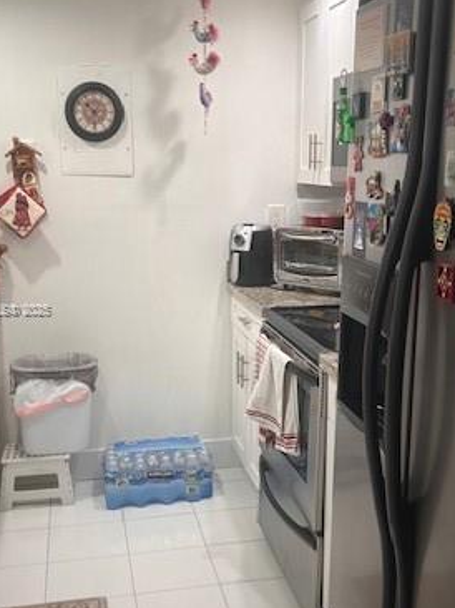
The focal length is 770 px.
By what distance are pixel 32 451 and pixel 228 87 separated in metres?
2.03

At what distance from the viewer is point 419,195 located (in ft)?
4.24

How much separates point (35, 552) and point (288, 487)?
117cm

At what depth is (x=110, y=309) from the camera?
394cm

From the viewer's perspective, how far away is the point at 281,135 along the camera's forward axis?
3.99m

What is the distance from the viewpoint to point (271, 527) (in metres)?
3.09

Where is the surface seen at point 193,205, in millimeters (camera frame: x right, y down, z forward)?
(-173, -506, 3942)

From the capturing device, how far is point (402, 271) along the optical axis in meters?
1.31

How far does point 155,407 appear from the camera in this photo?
4.09 meters

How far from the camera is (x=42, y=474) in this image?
3.71m

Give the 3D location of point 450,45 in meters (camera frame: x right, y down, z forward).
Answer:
(0.36, -0.42, 1.23)

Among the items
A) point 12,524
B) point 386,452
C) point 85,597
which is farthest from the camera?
point 12,524

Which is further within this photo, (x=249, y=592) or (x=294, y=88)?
(x=294, y=88)

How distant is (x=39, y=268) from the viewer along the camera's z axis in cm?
383

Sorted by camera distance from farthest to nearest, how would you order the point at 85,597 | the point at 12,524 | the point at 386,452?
the point at 12,524
the point at 85,597
the point at 386,452

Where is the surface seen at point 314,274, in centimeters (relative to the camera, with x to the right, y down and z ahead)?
(42, -14, 364)

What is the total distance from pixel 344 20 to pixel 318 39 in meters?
0.37

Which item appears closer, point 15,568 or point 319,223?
point 15,568

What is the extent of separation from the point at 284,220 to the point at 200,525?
5.22 ft

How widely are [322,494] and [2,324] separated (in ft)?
6.66

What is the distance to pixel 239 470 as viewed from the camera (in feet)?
13.5

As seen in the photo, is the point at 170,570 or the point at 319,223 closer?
the point at 170,570

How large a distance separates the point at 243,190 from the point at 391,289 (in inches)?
104
